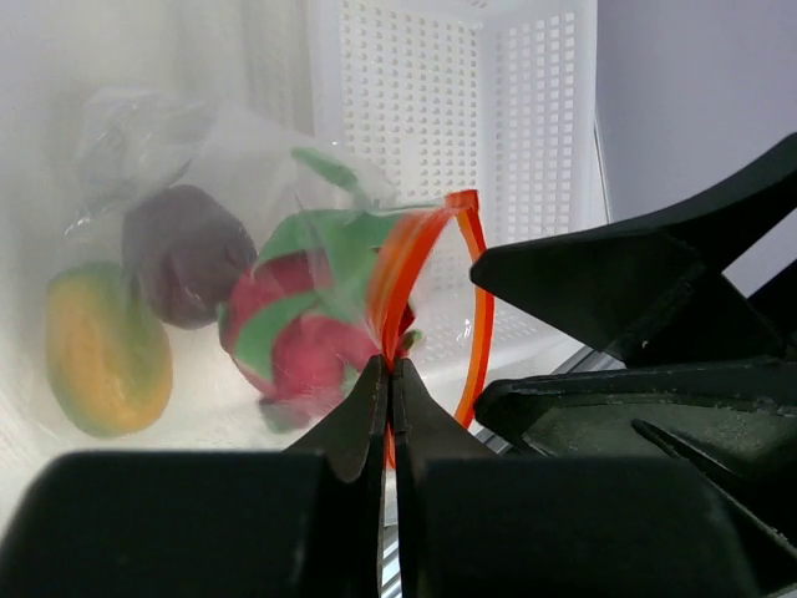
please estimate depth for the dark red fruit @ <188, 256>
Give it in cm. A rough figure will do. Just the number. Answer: 35
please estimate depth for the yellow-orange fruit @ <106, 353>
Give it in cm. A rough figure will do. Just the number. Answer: 31
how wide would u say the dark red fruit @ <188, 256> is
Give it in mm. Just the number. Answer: 84
